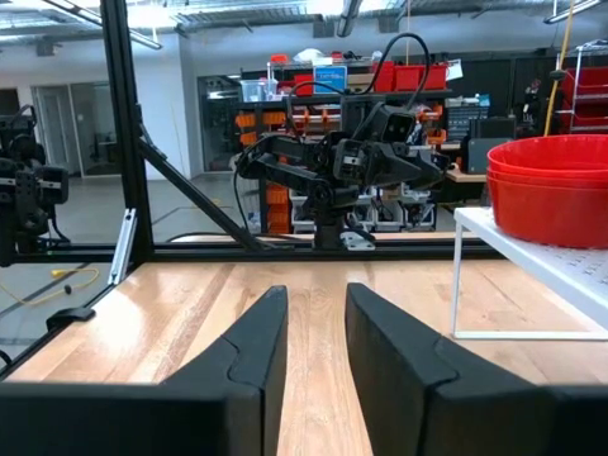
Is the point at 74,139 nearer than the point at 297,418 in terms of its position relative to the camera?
No

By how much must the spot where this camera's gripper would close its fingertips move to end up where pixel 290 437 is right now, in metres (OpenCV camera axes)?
(-0.013, 0.154, 0.226)

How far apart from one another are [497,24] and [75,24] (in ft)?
14.417

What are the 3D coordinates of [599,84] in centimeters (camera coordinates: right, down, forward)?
(197.6, -96.6, 289.7)

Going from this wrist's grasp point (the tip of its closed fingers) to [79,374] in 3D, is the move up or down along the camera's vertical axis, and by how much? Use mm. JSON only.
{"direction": "down", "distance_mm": 137}

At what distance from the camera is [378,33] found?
4363 mm

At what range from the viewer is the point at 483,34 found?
411.9 centimetres

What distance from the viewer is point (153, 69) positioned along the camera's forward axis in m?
4.488

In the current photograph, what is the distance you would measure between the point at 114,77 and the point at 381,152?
18.53 inches

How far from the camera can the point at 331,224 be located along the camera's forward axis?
770 mm

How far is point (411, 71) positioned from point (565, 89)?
142.6 cm

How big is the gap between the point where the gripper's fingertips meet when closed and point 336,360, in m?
0.365

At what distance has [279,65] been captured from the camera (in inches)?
113.48

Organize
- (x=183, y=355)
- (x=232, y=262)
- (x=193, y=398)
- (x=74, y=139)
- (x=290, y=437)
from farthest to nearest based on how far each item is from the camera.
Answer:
1. (x=74, y=139)
2. (x=232, y=262)
3. (x=183, y=355)
4. (x=290, y=437)
5. (x=193, y=398)

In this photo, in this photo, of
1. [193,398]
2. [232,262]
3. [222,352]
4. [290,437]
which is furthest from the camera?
[232,262]

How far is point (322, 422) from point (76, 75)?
5109mm

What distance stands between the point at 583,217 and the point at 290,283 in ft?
1.441

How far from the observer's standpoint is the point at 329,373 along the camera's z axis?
427 mm

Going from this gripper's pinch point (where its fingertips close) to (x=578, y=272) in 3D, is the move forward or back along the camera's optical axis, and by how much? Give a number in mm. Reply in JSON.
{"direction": "forward", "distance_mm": 164}

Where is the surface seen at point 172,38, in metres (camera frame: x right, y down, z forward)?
(-1.474, -2.121, 4.470)

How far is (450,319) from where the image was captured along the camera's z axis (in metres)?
0.538

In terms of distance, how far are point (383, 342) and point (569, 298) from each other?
0.742 feet

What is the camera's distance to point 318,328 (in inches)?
20.55

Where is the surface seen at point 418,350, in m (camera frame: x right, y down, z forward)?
(0.019, 0.020, 0.070)

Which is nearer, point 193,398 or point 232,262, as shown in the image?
point 193,398

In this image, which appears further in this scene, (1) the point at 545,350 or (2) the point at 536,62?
(2) the point at 536,62

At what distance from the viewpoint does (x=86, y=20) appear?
166.36 inches
